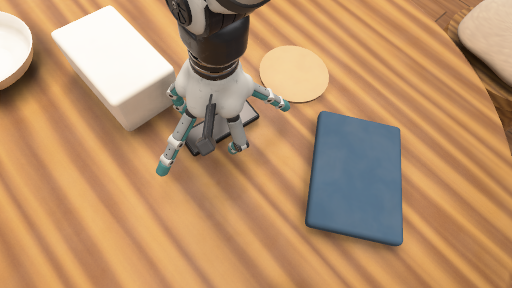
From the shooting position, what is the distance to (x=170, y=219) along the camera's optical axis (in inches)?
17.68

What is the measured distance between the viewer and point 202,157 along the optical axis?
1.632 feet

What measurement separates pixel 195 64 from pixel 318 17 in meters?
0.44

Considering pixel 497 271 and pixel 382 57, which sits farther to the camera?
pixel 382 57

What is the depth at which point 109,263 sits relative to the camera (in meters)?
0.41

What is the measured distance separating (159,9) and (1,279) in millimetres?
540

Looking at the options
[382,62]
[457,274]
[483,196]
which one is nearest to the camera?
[457,274]

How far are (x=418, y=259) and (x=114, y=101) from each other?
0.52 meters

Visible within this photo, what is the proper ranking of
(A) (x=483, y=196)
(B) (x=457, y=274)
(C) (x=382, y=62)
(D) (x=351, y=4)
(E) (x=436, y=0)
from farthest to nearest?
(E) (x=436, y=0)
(D) (x=351, y=4)
(C) (x=382, y=62)
(A) (x=483, y=196)
(B) (x=457, y=274)

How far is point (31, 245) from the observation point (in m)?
0.41

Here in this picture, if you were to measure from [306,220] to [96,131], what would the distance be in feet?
1.23

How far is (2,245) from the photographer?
1.349 feet

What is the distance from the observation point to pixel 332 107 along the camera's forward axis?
1.865 ft

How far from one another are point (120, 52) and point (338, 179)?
0.40m

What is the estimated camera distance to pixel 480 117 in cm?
59.5

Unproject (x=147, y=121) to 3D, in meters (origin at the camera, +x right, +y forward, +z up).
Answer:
(-0.188, 0.516, 0.039)

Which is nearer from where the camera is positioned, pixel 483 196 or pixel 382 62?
pixel 483 196

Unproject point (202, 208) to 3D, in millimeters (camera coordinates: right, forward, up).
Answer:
(-83, 461, -100)

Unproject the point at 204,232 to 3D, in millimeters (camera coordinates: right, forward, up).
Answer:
(-77, 446, -133)

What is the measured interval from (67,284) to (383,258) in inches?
17.84

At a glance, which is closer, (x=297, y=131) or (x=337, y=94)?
(x=297, y=131)

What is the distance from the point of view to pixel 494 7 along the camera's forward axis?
96.2 centimetres

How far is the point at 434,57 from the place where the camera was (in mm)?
654
